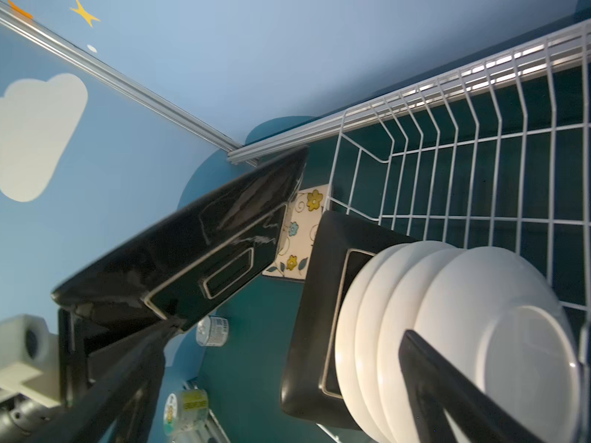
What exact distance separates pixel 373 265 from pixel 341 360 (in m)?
0.094

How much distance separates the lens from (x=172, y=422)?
63.4 cm

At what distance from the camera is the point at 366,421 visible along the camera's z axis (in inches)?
10.30

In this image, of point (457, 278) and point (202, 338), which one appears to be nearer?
point (457, 278)

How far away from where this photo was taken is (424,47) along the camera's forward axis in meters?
0.375

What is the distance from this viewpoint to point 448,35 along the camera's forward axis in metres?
0.350

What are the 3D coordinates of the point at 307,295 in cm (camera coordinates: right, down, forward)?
(1.2, 7.3, 27.3)

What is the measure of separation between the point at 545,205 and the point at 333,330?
0.290m

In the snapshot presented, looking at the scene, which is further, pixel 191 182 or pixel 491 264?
pixel 191 182

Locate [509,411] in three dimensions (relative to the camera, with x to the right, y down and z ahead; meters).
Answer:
(0.161, 0.135, 0.215)

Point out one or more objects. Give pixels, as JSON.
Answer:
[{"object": "clear tub", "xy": [186, 406]}]

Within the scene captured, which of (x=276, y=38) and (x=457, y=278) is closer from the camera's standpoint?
(x=457, y=278)

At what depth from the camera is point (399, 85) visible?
0.455 meters

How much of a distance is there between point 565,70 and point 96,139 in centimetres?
91.8

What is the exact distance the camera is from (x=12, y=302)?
53.1 cm

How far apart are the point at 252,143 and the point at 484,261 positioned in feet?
2.384

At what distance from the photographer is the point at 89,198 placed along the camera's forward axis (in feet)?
2.001

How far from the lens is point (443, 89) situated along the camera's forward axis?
1.179 feet
